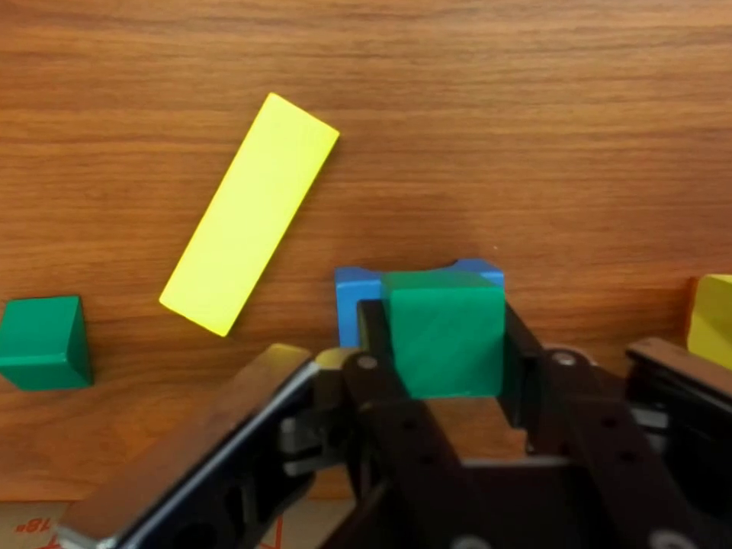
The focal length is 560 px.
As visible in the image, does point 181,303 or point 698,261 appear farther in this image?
point 698,261

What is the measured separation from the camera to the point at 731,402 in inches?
4.41

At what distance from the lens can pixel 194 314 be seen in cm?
21.4

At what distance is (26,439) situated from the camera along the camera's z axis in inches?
9.34

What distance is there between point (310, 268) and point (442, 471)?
5.96 inches

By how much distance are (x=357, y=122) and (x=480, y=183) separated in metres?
0.054

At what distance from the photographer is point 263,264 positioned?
21.3cm

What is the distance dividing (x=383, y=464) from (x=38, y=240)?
0.192m

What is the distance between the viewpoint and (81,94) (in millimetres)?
210

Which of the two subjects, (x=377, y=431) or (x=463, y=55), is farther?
(x=463, y=55)

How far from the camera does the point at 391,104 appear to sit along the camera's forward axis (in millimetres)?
216

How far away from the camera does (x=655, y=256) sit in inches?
9.19

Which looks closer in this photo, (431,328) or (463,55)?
(431,328)

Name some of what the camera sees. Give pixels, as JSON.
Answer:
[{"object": "back blue block", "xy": [349, 305]}]

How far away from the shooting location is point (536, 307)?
0.236 m

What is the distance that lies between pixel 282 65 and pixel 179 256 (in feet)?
0.280

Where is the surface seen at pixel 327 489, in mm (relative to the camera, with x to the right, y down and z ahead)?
(-17, 97, 250)

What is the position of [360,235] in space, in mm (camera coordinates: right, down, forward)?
(-2, -16, 226)
